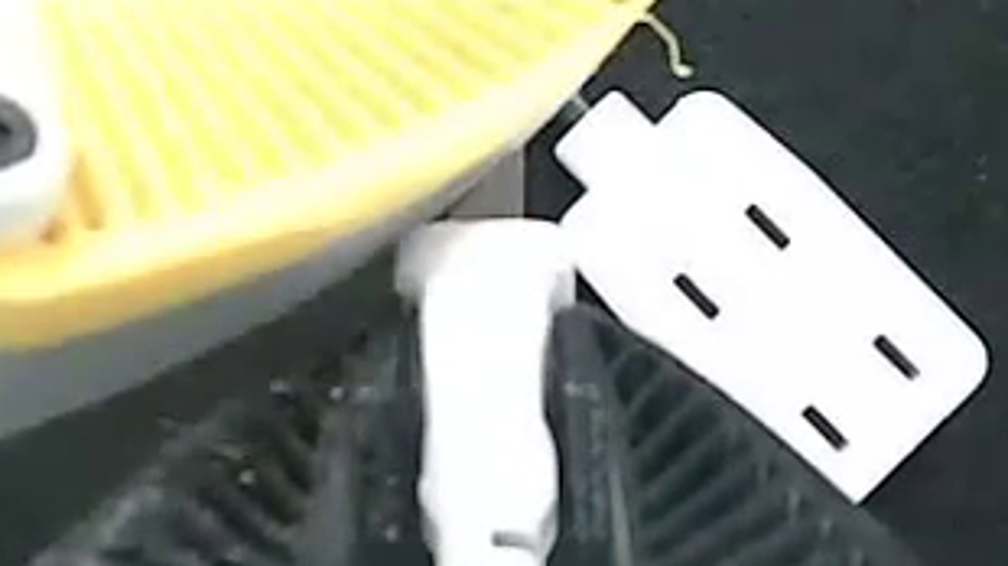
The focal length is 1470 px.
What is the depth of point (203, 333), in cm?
9.9
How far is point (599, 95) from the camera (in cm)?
19.4
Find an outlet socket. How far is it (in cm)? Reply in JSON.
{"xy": [772, 287], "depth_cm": 17.5}
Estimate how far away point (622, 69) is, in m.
0.20
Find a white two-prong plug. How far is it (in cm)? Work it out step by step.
Position in the image: (486, 502)
Endpoints: (417, 497), (557, 497)
Apparent size = 557 − 417 = 140 px
True size ≈ 1.1 cm
Depth = focal length × true size / apparent size = 1470 × 1.1 / 140 = 11.6 cm
